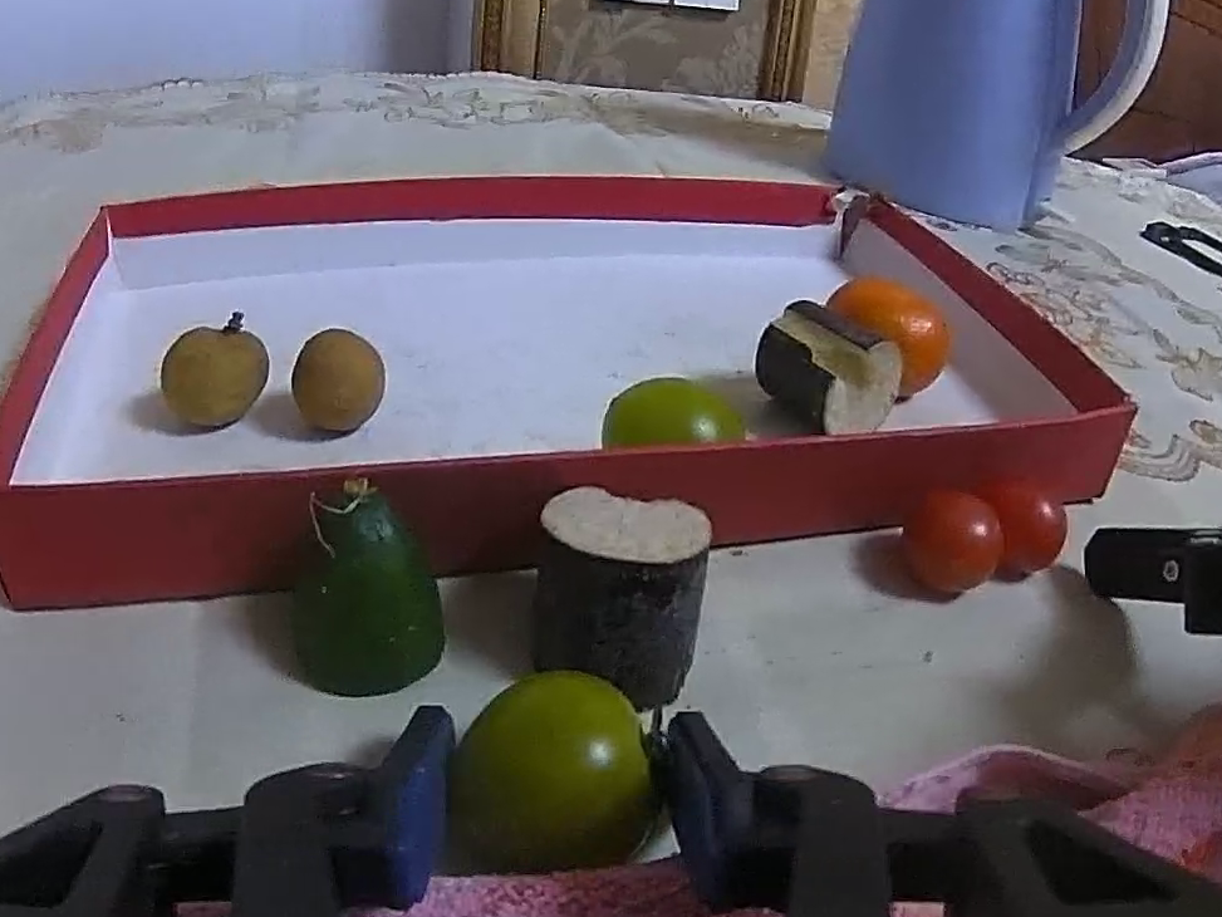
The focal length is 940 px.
Prompt: Which is the more distant of the round brown fruit @ (335, 381) and the blue kettle @ (956, 114)?
A) the blue kettle
B) the round brown fruit
Response: A

Prompt: Which is the more distant of the red box @ (510, 302) and the green tomato @ (663, 410)?
A) the red box
B) the green tomato
Response: A

Prompt: How far is the blue kettle @ (956, 114) located from the round brown fruit @ (335, 381)?
A) 16.4 in
B) 7.6 in
Response: A

Prompt: I'm wondering how far the red box @ (510, 302) is from the green tomato @ (663, 410).
A) 1.6 in
B) 5.0 in
C) 2.8 in
D) 0.9 in
Response: B

Prompt: Measure the width of the round brown fruit @ (335, 381) from the image.
A) 1.0 in
B) 2.0 in
Response: A

